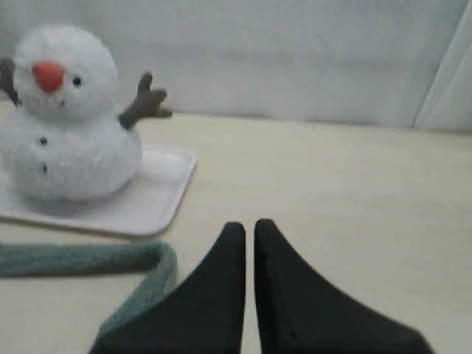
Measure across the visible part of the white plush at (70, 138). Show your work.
Actual span ≈ 19.2 cm
Edge pixels: (70, 26), (70, 200)
Apparent span = 200 - 26 = 174 px
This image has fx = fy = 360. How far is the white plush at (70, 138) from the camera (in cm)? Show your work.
Distance = focal length * actual span / apparent span = 360 * 19.2 / 174 = 39.7 cm
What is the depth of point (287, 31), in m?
0.63
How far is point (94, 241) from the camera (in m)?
0.40
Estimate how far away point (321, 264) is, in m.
0.39
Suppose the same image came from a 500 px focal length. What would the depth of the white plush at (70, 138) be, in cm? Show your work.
Distance = focal length * actual span / apparent span = 500 * 19.2 / 174 = 55.2 cm
